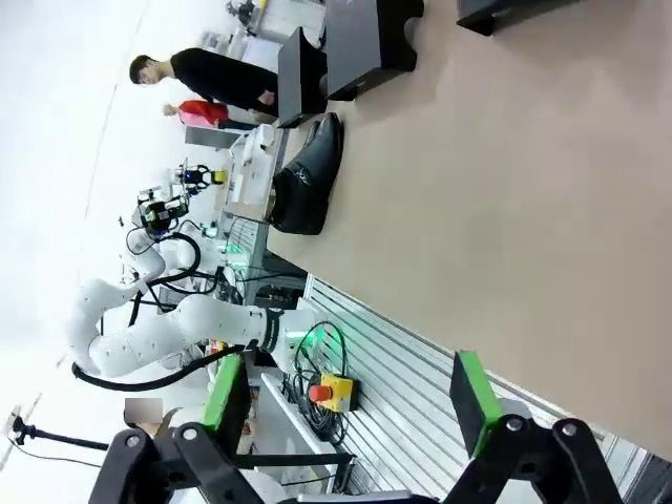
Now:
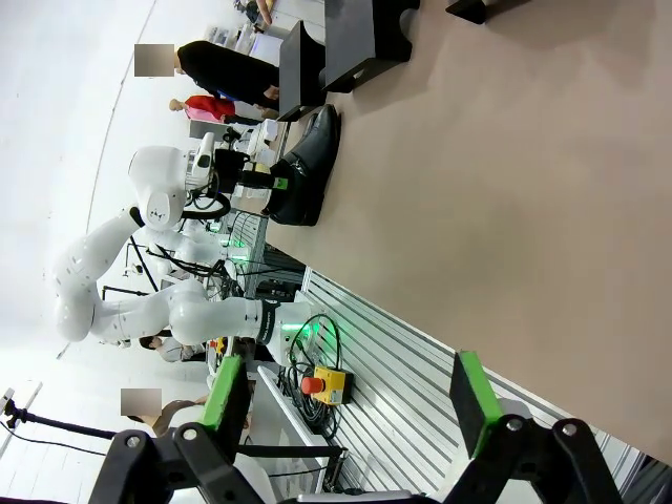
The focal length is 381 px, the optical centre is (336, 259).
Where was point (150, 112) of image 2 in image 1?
[144, 118]
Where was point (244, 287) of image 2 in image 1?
[243, 293]
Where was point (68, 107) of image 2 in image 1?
[62, 114]
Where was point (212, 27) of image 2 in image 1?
[205, 32]
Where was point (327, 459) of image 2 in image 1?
[335, 466]
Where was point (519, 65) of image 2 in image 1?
[528, 79]
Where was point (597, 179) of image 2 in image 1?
[609, 194]
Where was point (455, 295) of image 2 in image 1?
[468, 306]
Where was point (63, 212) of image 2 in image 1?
[59, 220]
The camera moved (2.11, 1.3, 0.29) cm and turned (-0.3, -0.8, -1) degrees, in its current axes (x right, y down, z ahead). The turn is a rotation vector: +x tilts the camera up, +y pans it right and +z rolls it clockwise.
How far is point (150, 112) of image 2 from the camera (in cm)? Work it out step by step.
Match in image 1: (144, 118)
Lens distortion: too large to triangulate
Estimated depth ≈ 459.8 cm
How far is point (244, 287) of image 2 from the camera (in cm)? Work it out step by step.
Match in image 1: (243, 293)
Lens distortion: small
With the camera's turn undone = (243, 293) rotated by (0.3, 0.8, 1) degrees = (248, 289)
Shift in x = 248 - 244 = 4 px, too small to triangulate
Estimated depth ≈ 210.2 cm
